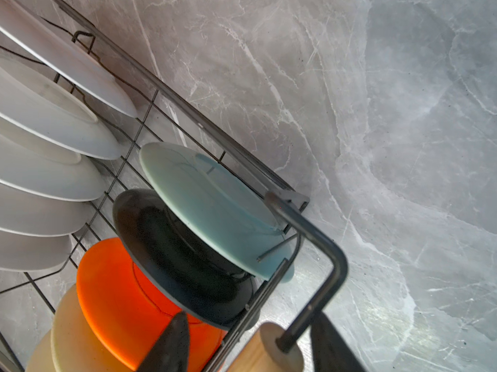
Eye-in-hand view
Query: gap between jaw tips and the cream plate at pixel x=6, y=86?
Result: I estimate 27.8 cm.
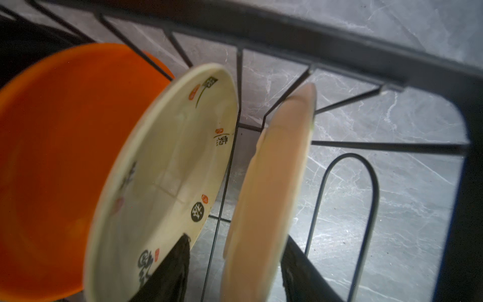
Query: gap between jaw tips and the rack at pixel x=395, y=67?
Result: I estimate 9.8 cm.
